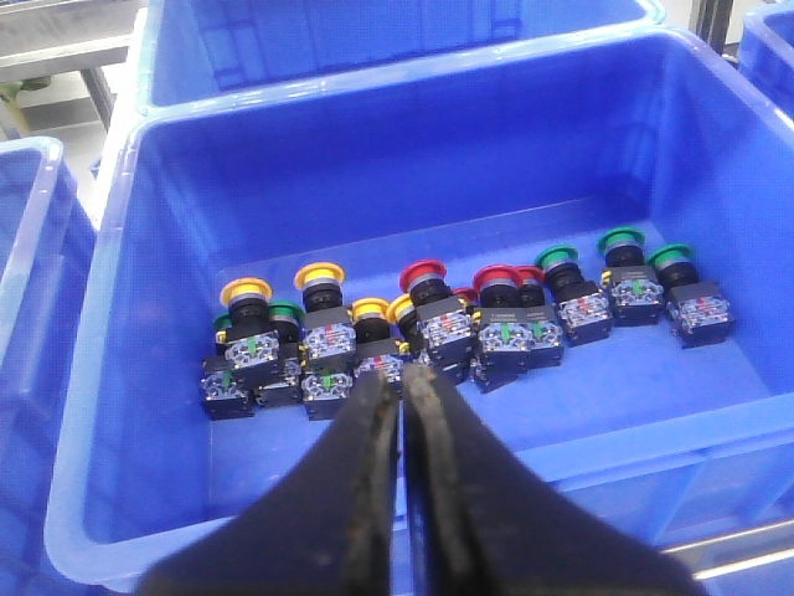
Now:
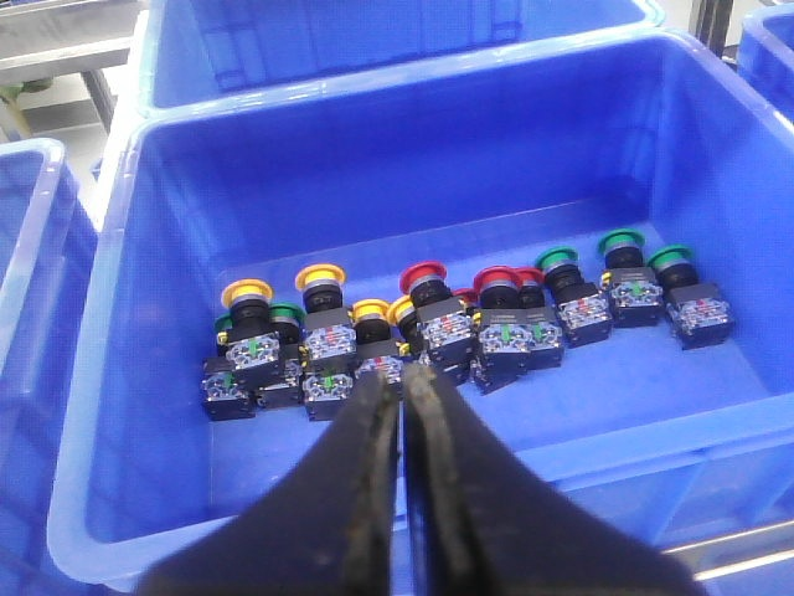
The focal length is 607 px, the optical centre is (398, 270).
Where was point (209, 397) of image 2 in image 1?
[208, 397]
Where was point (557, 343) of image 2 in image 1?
[557, 342]
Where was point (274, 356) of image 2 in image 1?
[274, 356]
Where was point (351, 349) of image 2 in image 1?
[351, 348]
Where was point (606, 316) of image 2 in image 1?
[606, 314]
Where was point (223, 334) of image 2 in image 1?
[223, 333]
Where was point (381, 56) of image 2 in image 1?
[381, 54]
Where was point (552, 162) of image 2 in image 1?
[552, 160]
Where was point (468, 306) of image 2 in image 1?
[468, 304]
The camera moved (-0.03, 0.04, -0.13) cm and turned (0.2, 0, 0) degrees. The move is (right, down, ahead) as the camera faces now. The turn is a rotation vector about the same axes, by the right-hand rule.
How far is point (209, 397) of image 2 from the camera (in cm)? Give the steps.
Match in image 1: (208, 397)
Lens distortion: small
With the camera's turn undone = (208, 397) rotated by (-0.2, 0, 0) degrees = (208, 399)
Parallax in y = 399 − 397 = 2 px, too small to triangulate
Depth by eye ≈ 44.0 cm
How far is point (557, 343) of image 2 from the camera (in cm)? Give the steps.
Match in image 1: (557, 342)
Lens distortion: small
With the camera's turn undone = (557, 342) rotated by (-0.2, 0, 0) degrees = (557, 344)
Parallax in y = 344 − 343 = 1 px, too small to triangulate
Depth by eye ≈ 44.8 cm
